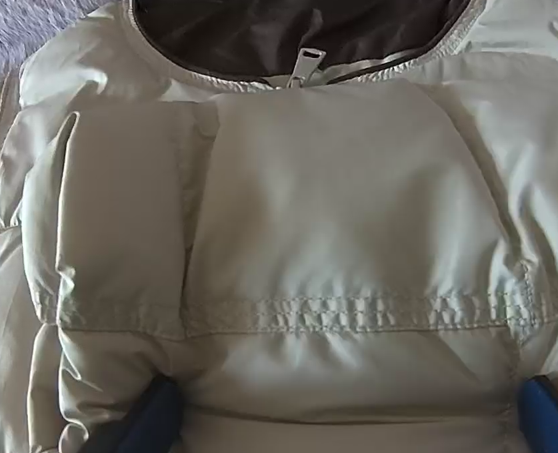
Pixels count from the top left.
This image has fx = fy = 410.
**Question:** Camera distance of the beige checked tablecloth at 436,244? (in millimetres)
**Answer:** I can't find the beige checked tablecloth in this picture.

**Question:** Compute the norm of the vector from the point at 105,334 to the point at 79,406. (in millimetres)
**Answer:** approximately 19 mm

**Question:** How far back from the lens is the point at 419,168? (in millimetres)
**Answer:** approximately 98 mm

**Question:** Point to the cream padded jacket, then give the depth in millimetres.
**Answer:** 354,252, 96 mm

